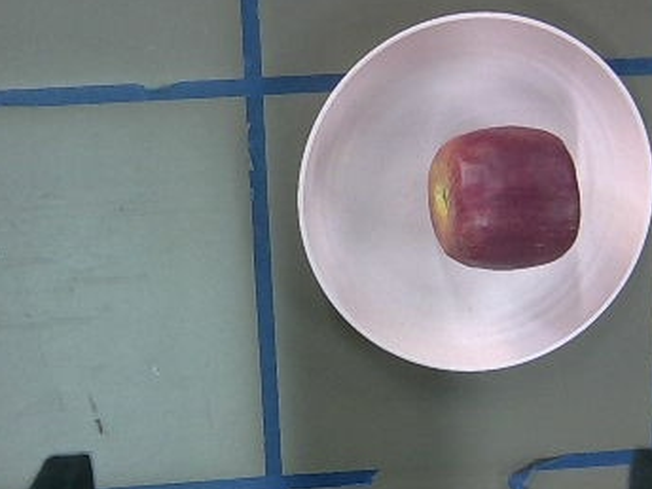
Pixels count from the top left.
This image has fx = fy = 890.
depth from camera for the apple at (507, 198)
Maybe 0.433m.
How far off is pixel (188, 431) from whoever took this picture?
Roughly 0.520m.
need distance pixel (633, 412) to the apple at (507, 198)
roughly 0.195m
Taking 0.9m as the threshold, is pixel (633, 412) beyond it from the camera? (yes/no)
no
